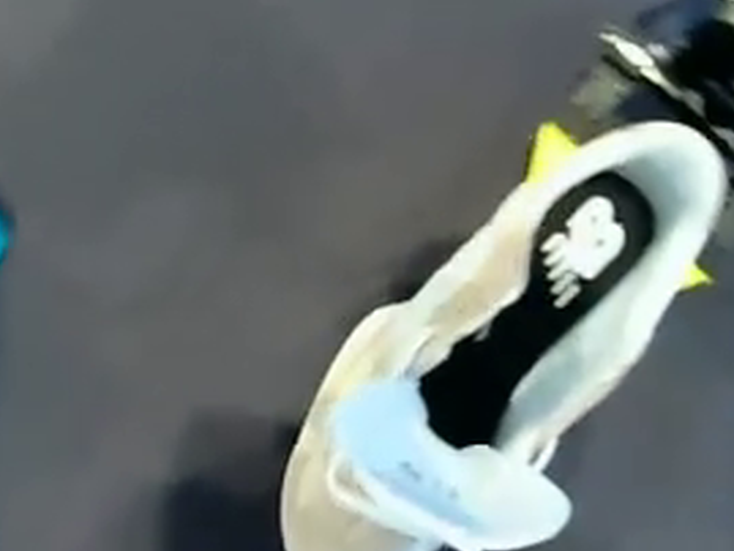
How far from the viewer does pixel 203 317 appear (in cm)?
33.6

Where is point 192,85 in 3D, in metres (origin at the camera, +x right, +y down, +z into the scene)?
(-0.113, -0.127, 0.353)

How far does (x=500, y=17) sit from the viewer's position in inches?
13.58

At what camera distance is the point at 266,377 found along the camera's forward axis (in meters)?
0.330

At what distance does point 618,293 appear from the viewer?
274 mm

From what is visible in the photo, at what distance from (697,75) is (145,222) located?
324mm

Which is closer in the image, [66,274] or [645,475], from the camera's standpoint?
[645,475]

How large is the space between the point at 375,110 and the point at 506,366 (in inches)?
6.73

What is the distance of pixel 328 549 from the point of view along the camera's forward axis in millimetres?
251

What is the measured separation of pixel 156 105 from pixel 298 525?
0.274 metres

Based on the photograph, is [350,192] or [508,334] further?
[350,192]

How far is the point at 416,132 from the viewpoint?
0.339 meters

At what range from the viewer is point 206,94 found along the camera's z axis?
35.1 cm

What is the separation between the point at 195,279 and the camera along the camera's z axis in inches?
13.34

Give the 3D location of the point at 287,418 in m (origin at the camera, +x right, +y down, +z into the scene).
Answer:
(-0.047, 0.082, 0.327)

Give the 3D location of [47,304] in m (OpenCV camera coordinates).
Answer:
(-0.213, 0.012, 0.344)

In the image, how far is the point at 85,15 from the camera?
1.204 ft

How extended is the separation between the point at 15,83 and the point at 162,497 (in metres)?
0.324

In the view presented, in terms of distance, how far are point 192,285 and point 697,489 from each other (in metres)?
0.342

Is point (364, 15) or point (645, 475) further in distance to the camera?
point (364, 15)

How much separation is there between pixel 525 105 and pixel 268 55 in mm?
163
